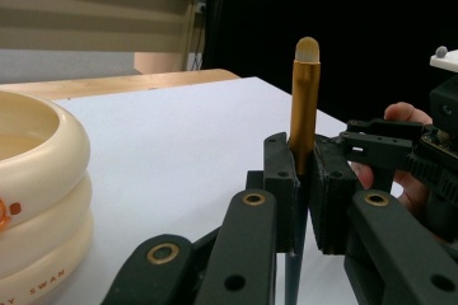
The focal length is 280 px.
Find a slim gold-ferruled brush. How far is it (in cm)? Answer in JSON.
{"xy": [305, 73], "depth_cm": 8.8}
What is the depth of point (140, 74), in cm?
212.1
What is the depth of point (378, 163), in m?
0.18
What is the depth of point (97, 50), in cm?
144.4
